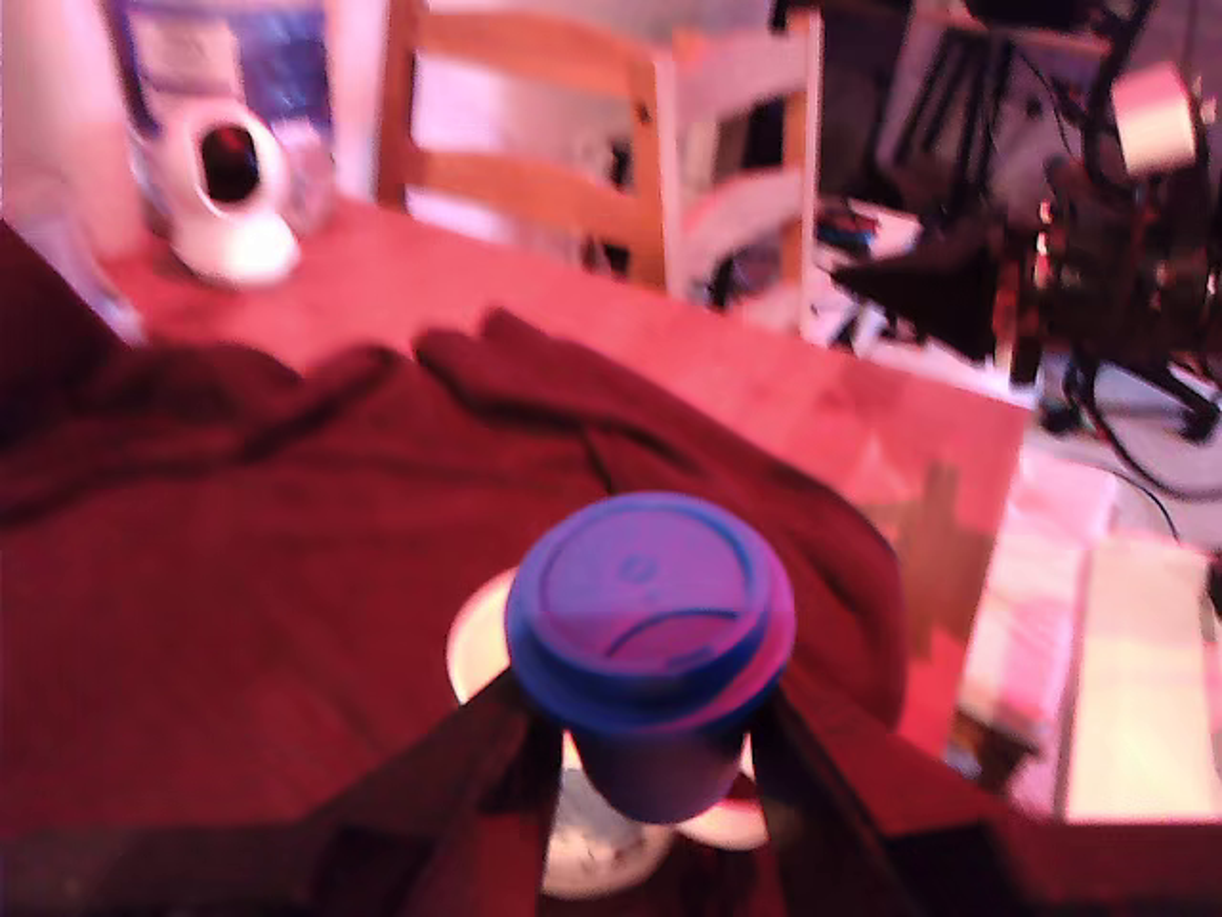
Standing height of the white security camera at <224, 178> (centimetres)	11.0
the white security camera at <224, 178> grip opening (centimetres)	8.4
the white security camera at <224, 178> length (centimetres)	12.5
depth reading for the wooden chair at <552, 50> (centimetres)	74.8
